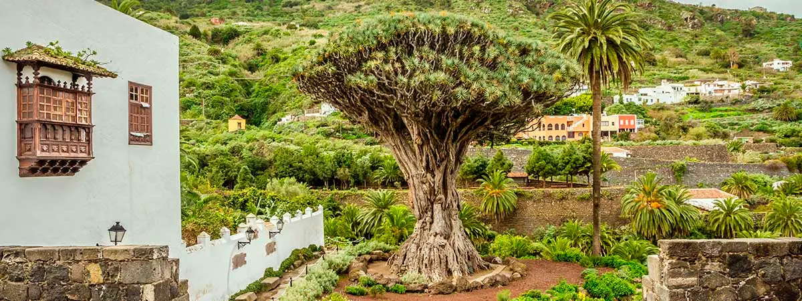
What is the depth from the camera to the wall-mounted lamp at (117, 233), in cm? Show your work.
Opposite edges: (123, 226), (110, 240)
Actual size across the view ≈ 30.9 cm
Size in pixels = √((123 − 110)² + (240 − 226)²) = 19 px
Focal length ≈ 640 px
Distance from the camera = focal length × actual size / size in pixels = 640 × 30.9 / 19 = 1040.8 cm
